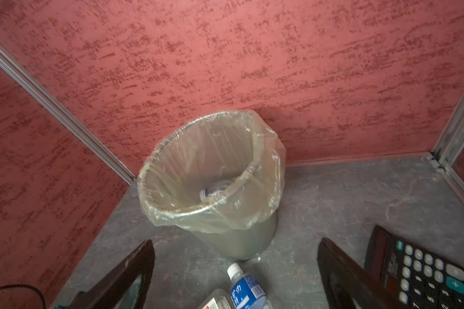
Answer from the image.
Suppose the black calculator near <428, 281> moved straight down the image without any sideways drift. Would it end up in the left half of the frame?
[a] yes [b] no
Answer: b
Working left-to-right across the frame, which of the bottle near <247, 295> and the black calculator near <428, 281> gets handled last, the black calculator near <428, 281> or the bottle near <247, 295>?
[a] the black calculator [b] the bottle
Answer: a
